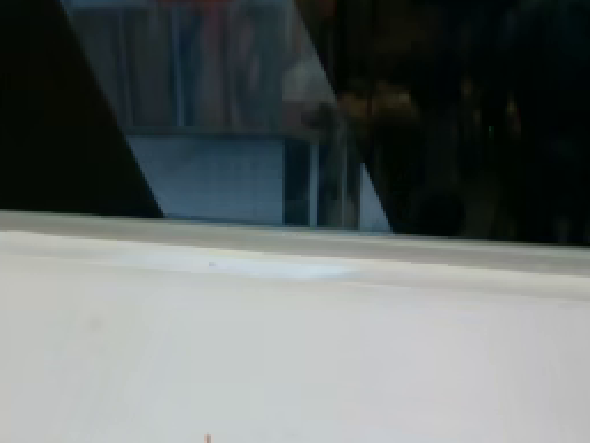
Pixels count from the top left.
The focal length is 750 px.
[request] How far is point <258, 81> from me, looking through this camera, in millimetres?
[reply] Roughly 652 millimetres.
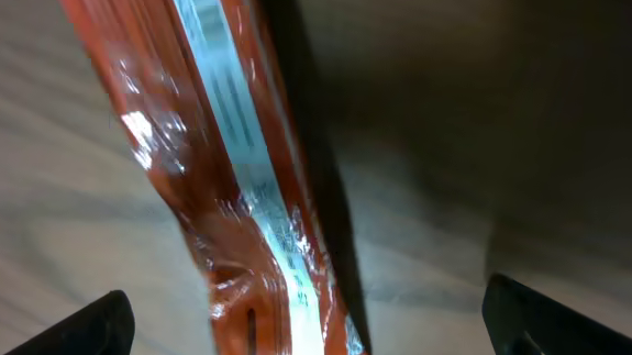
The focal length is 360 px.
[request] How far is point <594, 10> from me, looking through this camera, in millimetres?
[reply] Roughly 84 millimetres.
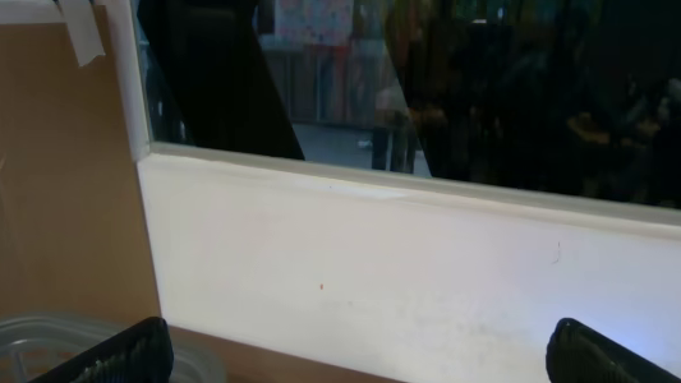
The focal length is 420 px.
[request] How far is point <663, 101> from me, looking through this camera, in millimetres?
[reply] Roughly 514 millimetres.
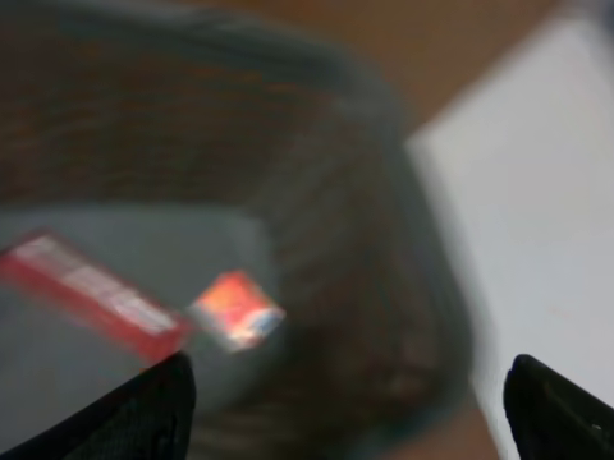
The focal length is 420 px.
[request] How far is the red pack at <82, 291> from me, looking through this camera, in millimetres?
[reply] Roughly 411 millimetres.
